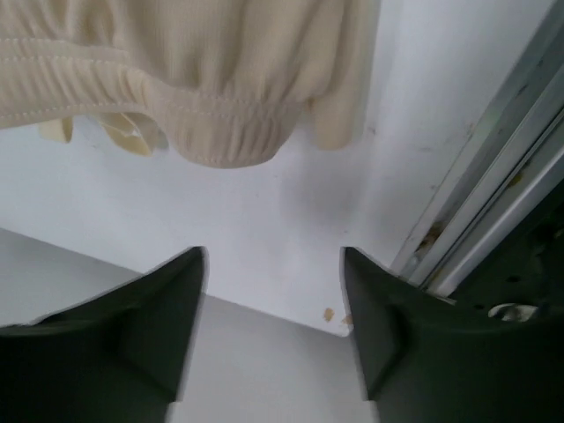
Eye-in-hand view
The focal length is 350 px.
Q: Shove the metal rail at 493,194 toward the elastic waistband at 211,132: does it go left or right in this picture?
A: left
Q: If sunlight bounced off a mirror at the metal rail at 493,194 and landed on the elastic waistband at 211,132, which way in the frame would the reflected light travel, right or left?
A: left
